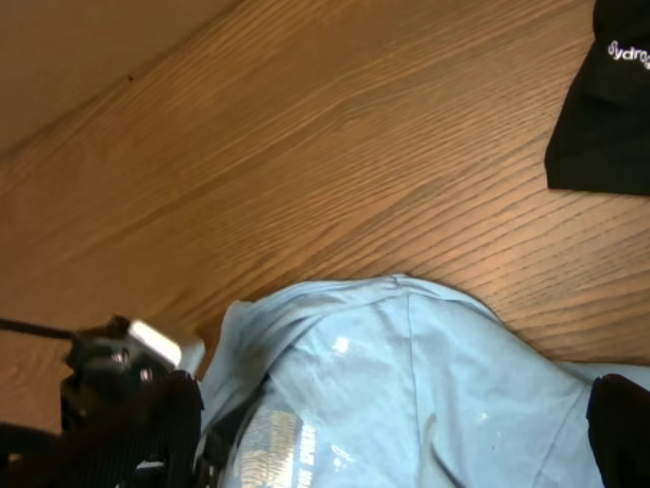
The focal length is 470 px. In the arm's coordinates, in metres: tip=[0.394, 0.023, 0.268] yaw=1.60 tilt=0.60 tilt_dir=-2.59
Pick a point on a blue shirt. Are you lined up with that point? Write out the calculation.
Blue shirt: pixel (412, 389)
Where the gripper would land if lowered vertically: (511, 303)
Error right in the image ≈ -0.079 m
Error up in the image ≈ -0.072 m
Image right, in the arm's axes = (cos(yaw), sin(yaw)) = (cos(1.60), sin(1.60)) = (-0.029, 1.000)
Image up, in the arm's axes = (-sin(yaw), cos(yaw)) = (-1.000, -0.029)
Move = error right * image right + error up * image up = -0.079 * (-0.029, 1.000) + (-0.072) * (-1.000, -0.029) = (0.074, -0.077) m
Target = tip + move = (0.394, 0.023) + (0.074, -0.077) = (0.468, -0.054) m
Distance to move = sqrt(0.074^2 + (-0.077)^2) = 0.107 m
Lined up (within 0.02 m)? 0.107 >= 0.02, so no
